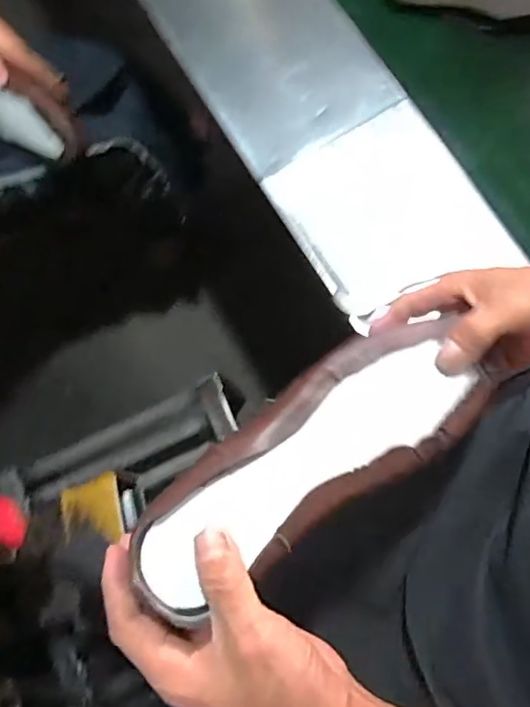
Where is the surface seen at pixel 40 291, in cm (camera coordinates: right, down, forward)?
(-45.9, -13.9, 130.5)

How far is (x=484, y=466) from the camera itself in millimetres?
439

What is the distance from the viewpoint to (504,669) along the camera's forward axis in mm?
417

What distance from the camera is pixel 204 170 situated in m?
1.080

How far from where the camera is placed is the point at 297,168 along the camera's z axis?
0.706 metres

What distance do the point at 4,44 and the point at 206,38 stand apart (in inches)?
13.33

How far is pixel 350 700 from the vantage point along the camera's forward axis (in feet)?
1.034

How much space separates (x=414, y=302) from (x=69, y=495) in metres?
0.737

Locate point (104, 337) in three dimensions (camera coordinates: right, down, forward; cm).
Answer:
(-34.2, -4.3, 137.1)

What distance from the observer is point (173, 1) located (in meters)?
0.796

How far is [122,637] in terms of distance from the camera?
0.338 meters

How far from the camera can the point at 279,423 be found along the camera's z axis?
34.7cm

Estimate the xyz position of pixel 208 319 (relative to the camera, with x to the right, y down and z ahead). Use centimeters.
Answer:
(-11.4, -9.1, 142.7)

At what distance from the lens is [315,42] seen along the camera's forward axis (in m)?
0.738
